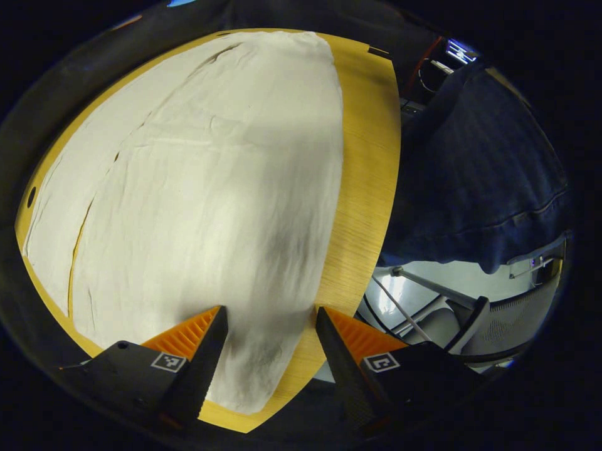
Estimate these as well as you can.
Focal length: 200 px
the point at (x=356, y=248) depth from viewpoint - 14.3 cm
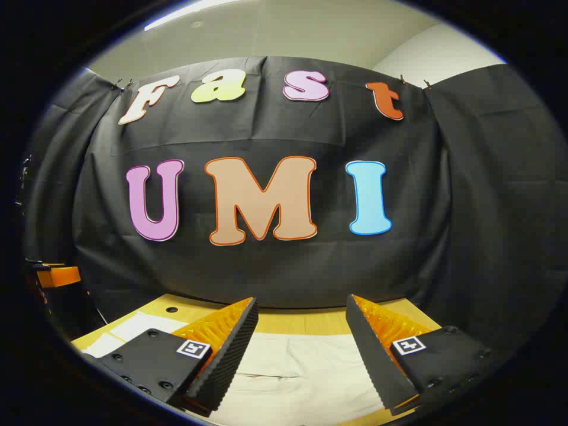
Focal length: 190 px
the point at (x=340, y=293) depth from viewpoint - 57.9 cm
